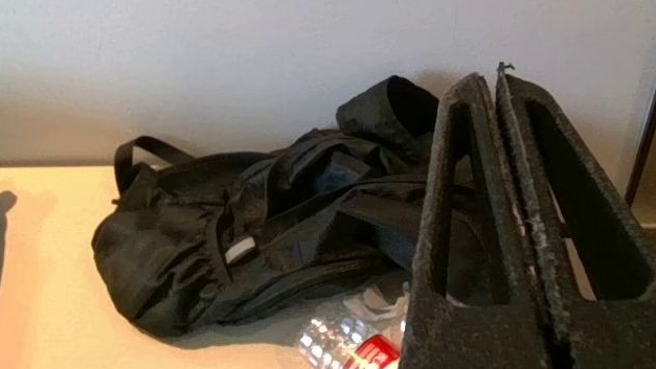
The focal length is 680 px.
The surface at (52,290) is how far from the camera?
78.7 cm
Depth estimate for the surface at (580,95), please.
71.2 cm
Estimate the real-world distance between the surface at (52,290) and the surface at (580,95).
61.4 cm
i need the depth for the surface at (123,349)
72.8 cm
